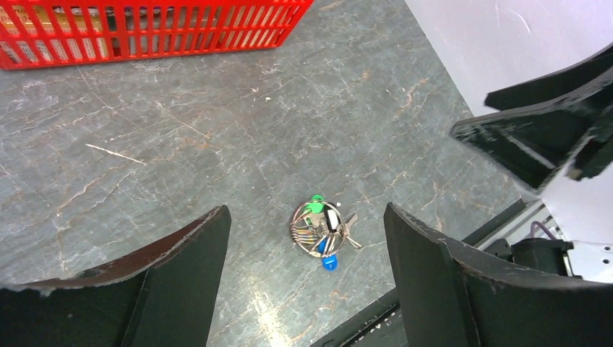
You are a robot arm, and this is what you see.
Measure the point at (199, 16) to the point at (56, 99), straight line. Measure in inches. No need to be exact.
8 in
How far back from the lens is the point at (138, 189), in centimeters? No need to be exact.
37 cm
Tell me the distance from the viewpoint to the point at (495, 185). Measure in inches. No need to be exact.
27 in
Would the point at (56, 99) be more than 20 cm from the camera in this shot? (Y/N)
Y
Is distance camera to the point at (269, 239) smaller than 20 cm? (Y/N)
N
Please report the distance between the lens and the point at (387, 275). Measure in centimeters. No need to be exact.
48 cm
